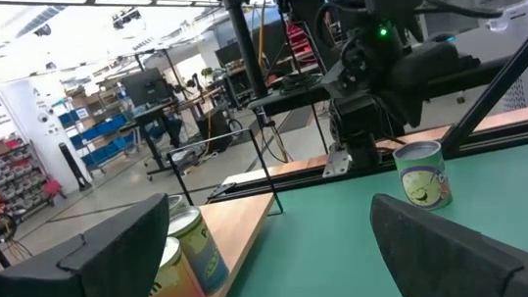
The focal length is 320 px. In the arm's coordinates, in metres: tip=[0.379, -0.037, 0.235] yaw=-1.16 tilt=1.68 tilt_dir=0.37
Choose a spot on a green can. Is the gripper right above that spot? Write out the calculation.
Green can: pixel (419, 160)
Going straight down, the gripper lands: below the image
Error right in the image ≈ 0.195 m
Error up in the image ≈ 0.315 m
Image right, in the arm's axes = (cos(yaw), sin(yaw)) = (cos(-1.16), sin(-1.16)) = (0.399, -0.917)
Image up, in the arm's axes = (-sin(yaw), cos(yaw)) = (0.917, 0.399)
Move = error right × image right + error up × image up = 0.195 × (0.399, -0.917) + 0.315 × (0.917, 0.399) = (0.367, -0.053) m
Goal = tip + move = (0.379, -0.037) + (0.367, -0.053) = (0.746, -0.090) m
Distance to move = √(0.367² + (-0.053)²) = 0.371 m
Lined up (within 0.02 m)? 0.371 ≥ 0.02, so no
